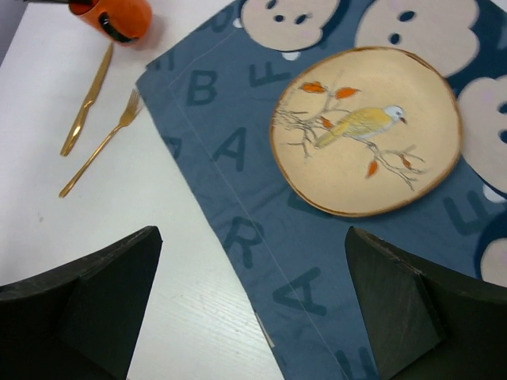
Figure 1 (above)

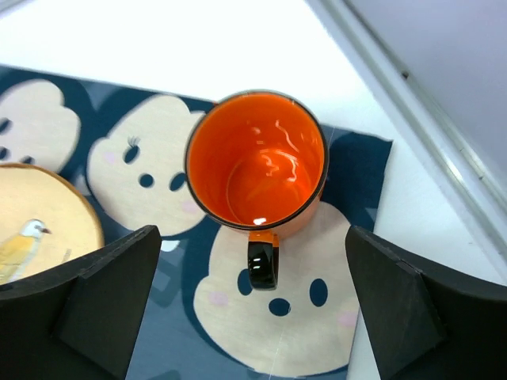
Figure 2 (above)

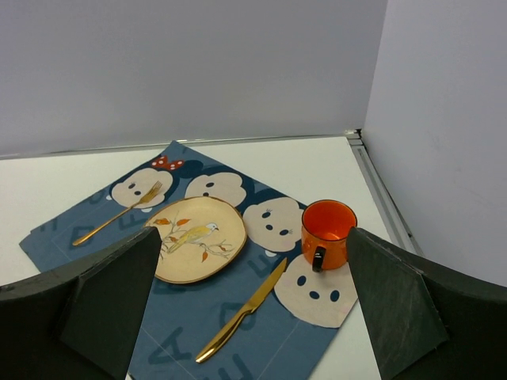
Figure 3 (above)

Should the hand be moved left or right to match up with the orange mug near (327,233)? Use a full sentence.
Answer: For alignment with the orange mug near (327,233), the direction of travel is right.
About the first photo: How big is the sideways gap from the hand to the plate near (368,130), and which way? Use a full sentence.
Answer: Lining my fingers up with the plate near (368,130) takes a sideways move of 0.133 meters right.
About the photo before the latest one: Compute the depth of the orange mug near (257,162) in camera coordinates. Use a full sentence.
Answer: Seen from the camera, the orange mug near (257,162) lies at a depth of 0.260 meters.
